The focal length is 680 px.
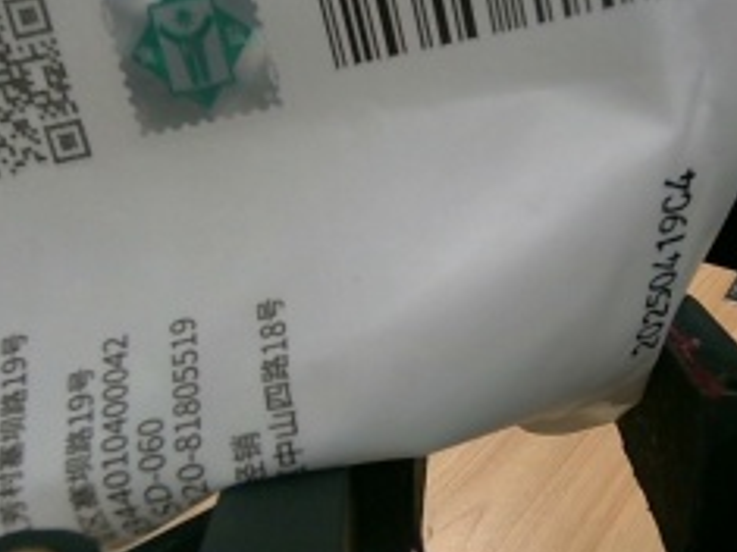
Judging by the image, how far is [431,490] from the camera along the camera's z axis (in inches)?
9.74

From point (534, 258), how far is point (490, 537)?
0.20 meters

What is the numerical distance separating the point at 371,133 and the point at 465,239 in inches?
0.50

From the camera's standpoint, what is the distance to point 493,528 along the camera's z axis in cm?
23.0

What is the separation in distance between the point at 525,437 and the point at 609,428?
3.6 centimetres

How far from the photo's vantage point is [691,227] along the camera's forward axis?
5.9 cm

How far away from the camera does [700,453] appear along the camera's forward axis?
65 millimetres

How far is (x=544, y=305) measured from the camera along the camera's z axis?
0.187 ft

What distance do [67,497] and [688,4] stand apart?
0.07 m

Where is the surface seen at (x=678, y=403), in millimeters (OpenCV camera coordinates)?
(33, 14, 69)

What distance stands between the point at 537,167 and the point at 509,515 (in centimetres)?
20.4

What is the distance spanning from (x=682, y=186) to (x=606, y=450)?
0.22 metres

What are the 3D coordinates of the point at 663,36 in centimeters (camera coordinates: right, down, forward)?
(2.5, -2.0, 5.5)

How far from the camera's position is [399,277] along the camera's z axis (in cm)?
5.8

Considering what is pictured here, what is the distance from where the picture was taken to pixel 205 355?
60 mm

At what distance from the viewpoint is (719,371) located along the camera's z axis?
0.221 feet

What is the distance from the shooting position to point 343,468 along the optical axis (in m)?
0.06

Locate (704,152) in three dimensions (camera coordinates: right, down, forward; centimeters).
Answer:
(3.0, -1.1, 5.7)
